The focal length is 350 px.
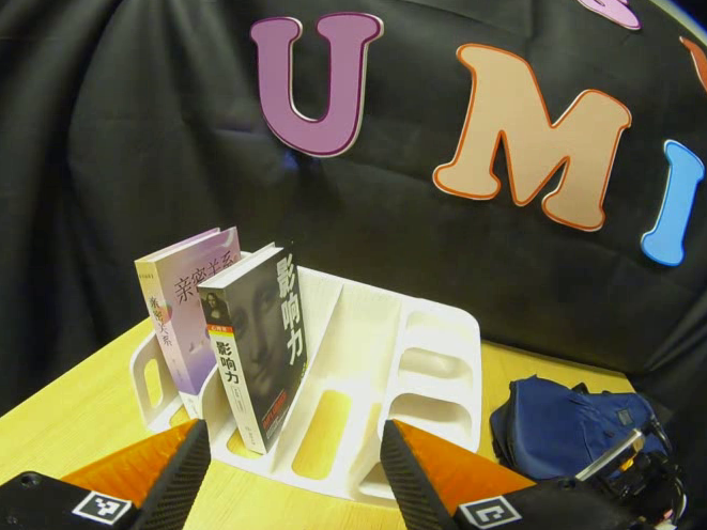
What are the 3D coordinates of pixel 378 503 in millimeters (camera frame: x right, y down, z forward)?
(40, 299, 295)

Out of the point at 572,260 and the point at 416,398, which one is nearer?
the point at 416,398

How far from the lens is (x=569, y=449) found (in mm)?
348

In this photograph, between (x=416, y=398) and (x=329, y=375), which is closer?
(x=416, y=398)

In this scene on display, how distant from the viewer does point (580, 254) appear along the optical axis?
547 mm

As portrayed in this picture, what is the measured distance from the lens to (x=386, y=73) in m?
0.467

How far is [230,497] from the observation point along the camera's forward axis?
0.868ft

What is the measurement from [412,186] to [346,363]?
0.341 metres

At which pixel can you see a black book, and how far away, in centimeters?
[257,346], 31.6 centimeters

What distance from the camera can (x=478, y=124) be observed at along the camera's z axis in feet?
1.570

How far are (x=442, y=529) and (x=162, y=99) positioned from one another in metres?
0.735

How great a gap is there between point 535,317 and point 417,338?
40.7 centimetres

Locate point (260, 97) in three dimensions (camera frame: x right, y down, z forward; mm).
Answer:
(-154, -345, 531)

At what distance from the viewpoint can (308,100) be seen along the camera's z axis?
0.517m

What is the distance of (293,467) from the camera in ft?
1.078

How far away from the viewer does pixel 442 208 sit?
56.9 cm

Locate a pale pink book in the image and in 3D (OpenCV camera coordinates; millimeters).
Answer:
(182, 304), at (-167, 42, 303)

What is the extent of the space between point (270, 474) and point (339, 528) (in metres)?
0.107

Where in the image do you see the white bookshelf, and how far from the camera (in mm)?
(366, 373), 472 mm

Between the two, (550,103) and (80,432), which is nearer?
(80,432)

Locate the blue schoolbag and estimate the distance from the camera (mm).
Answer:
(558, 426), 394 mm
